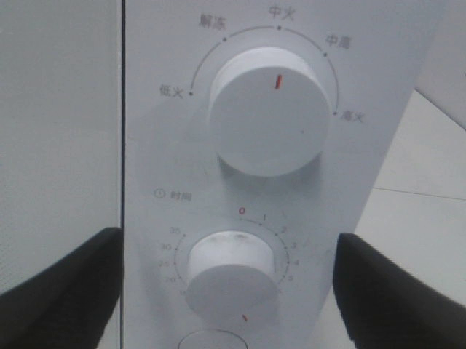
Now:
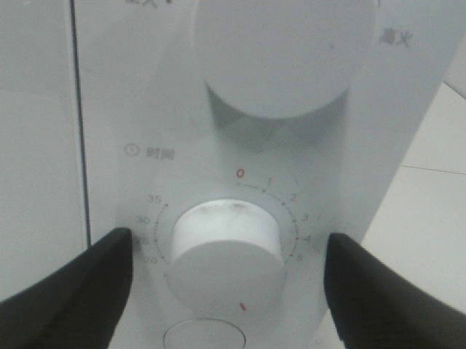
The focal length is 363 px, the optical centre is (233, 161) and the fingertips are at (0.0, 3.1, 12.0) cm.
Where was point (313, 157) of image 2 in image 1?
[298, 199]
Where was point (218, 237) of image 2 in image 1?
[225, 262]
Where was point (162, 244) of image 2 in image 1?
[179, 267]
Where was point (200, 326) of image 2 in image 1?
[209, 336]
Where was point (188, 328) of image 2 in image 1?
[199, 337]
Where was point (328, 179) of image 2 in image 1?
[310, 216]
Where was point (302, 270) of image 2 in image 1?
[293, 287]
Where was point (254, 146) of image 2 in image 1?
[252, 191]
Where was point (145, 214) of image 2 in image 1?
[167, 242]
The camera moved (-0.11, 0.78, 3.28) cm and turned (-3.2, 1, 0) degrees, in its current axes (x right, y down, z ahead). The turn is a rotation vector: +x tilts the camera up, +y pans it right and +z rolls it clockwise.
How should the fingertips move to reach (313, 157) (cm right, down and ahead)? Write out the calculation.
Same point in image 1: (298, 199)
Lens distortion: small
With the camera's turn undone = (298, 199) rotated by (3.2, -1, 0) degrees = (291, 179)
Shift in x = 291 - 313 = -22 px
Pixels from centre = 291 - 233 = 58 px
Depth = (focal length * move right - pixels from centre * move ahead) / shift = (363 * (-0.11) - 58 * 3.28) / (-22) = (-39.93 - 190.24) / (-22) = -230.17 / (-22) = 10.5 cm
Right of the camera = (x - centre x) * depth / focal length = (313 - 233) * 10.5 / 363 = 2.3 cm
Down from the camera = (y - centre y) * depth / focal length = (157 - 161) * 10.5 / 363 = -0.1 cm
From the fingertips = (right, down, depth) - fingertips = (2.3, -0.1, 10.5) - (0.0, 3.1, 12.0) = (2.3, -3.2, -1.5) cm
Between the fingers? no
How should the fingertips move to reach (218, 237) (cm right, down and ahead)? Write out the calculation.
Same point in image 1: (225, 262)
Lens distortion: small
With the camera's turn undone = (225, 262) rotated by (3.2, -1, 0) degrees = (219, 241)
Shift in y = 241 - 237 = 4 px, too small to triangulate
Depth by eye: about 10.2 cm
Right of the camera = (x - centre x) * depth / focal length = (218 - 233) * 10.2 / 363 = -0.4 cm
Down from the camera = (y - centre y) * depth / focal length = (237 - 161) * 10.2 / 363 = 2.1 cm
From the fingertips = (right, down, depth) - fingertips = (-0.4, 2.1, 10.2) - (0.0, 3.1, 12.0) = (-0.4, -1.0, -1.8) cm
Between the fingers? maybe
